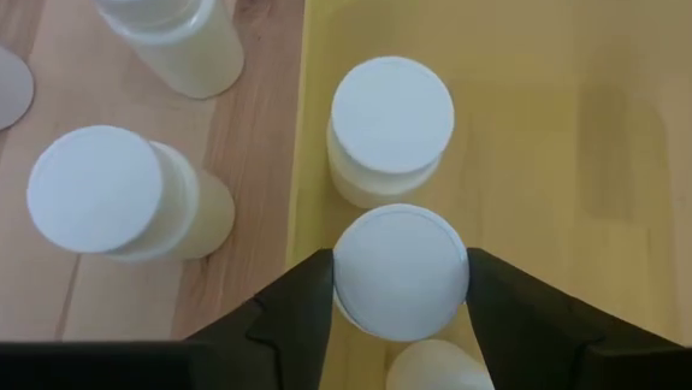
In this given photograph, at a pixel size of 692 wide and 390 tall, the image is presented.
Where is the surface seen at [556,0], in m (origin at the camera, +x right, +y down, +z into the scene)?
(0.110, -0.102, 0.199)

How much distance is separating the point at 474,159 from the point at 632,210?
0.08m

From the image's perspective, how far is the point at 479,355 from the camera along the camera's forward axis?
0.17 metres

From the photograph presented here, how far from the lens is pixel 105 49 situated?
189 mm

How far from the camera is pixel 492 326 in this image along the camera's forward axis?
85mm

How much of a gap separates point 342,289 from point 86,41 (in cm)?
17.8

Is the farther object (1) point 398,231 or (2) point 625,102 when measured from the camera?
(2) point 625,102

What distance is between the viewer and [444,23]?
19.5 centimetres

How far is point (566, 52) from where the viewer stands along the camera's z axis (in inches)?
7.65

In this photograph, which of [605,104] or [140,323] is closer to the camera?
[140,323]

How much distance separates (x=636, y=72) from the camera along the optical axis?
193mm

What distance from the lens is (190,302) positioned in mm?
171

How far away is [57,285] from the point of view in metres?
0.17

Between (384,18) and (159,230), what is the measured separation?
146 mm

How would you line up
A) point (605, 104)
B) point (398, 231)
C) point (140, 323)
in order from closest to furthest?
point (398, 231), point (140, 323), point (605, 104)

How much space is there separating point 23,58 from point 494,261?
22.2 centimetres

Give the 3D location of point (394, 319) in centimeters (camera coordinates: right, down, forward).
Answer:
(1.3, 3.2, 10.0)

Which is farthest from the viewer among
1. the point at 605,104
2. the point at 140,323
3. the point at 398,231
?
the point at 605,104

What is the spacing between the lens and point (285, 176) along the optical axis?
0.18 metres

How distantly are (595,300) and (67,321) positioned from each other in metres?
0.23

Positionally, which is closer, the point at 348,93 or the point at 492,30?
the point at 348,93

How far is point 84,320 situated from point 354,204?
12.5 centimetres

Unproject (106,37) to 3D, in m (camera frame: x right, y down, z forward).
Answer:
(-0.113, -0.075, 0.189)
